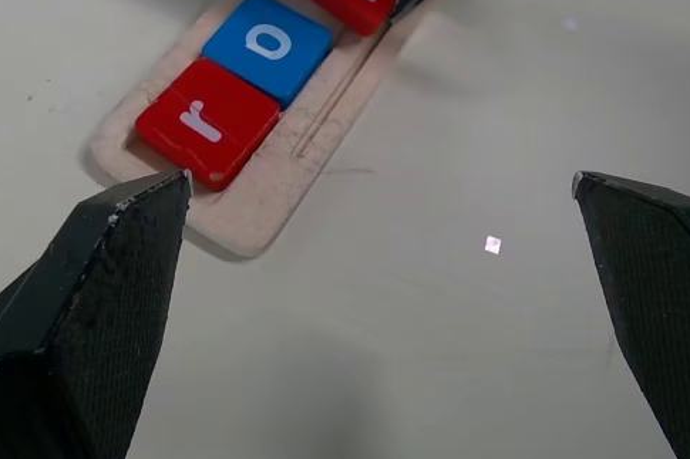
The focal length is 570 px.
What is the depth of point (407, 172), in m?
0.167
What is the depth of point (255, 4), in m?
0.179
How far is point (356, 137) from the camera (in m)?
0.170
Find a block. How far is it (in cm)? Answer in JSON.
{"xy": [208, 122], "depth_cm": 15.9}
